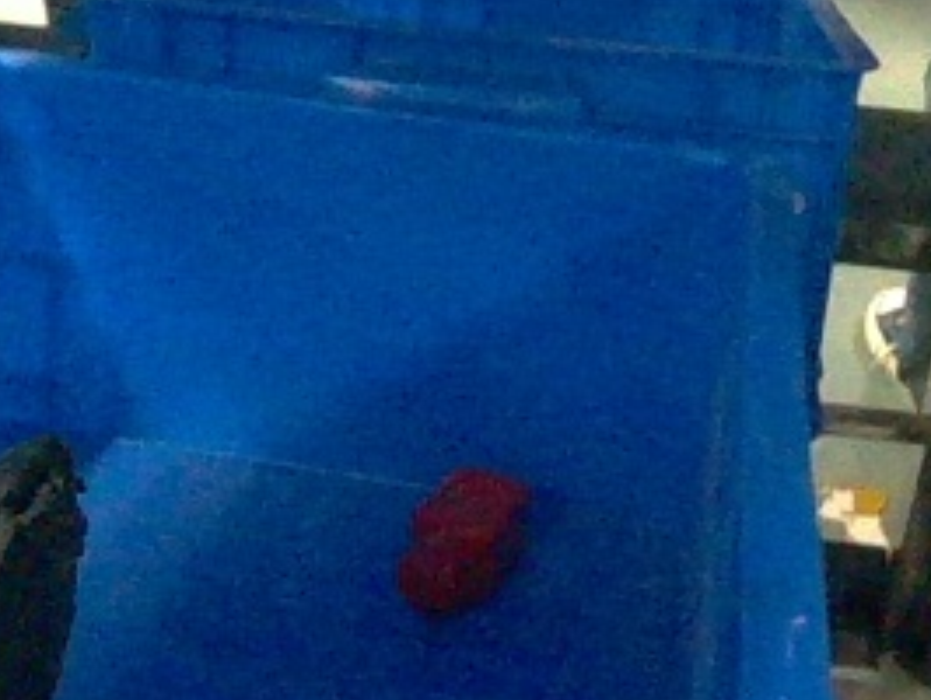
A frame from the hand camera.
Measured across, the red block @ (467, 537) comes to 4.4 cm.
